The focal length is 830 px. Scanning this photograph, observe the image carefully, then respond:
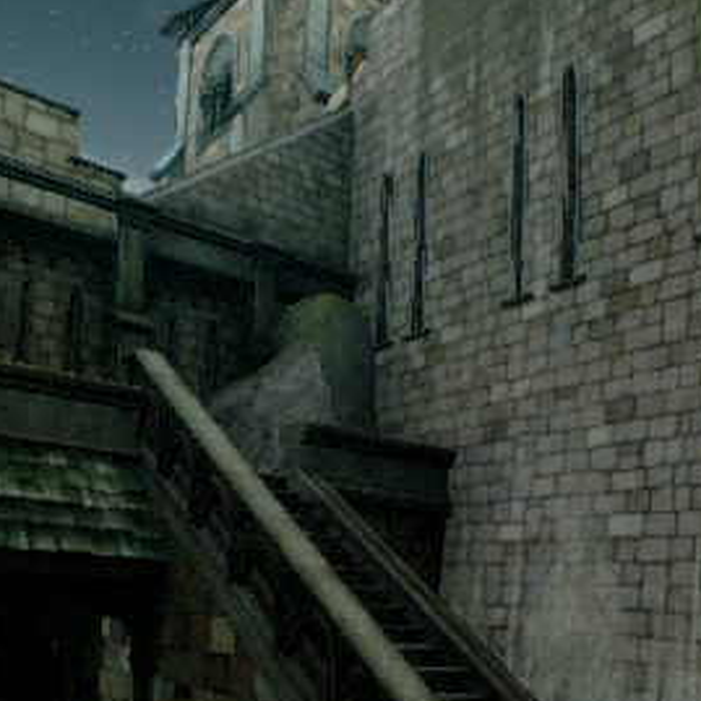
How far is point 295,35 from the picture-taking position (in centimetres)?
2450

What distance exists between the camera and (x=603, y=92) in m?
14.3

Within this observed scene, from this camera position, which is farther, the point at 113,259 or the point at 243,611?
the point at 113,259

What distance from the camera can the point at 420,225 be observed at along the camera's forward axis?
1696 cm

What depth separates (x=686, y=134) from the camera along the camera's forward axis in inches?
513

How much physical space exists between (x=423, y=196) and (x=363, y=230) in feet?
5.07

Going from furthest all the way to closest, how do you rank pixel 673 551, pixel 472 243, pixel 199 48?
1. pixel 199 48
2. pixel 472 243
3. pixel 673 551

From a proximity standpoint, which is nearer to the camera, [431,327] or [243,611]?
[243,611]

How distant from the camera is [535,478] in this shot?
42.4 ft

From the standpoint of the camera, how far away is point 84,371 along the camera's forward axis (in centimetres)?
1379

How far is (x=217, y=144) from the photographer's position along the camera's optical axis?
25370mm

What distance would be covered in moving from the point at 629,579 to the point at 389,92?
11.2 m

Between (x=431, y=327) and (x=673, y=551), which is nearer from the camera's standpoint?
(x=673, y=551)

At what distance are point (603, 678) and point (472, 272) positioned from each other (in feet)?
24.1

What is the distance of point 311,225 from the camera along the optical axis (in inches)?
702

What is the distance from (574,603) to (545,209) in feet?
20.8

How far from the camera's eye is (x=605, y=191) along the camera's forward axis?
13.8 meters

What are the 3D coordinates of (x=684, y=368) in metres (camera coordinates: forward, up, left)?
(11.83, -0.37, -4.29)

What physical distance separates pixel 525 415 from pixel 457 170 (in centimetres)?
510

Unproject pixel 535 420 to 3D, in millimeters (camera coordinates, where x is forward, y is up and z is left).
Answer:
(13354, -1176, -2772)

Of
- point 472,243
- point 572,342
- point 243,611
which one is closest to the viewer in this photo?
point 243,611

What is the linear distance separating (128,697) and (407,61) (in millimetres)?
13628

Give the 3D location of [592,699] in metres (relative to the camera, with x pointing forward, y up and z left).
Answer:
(10.86, -4.64, -3.21)
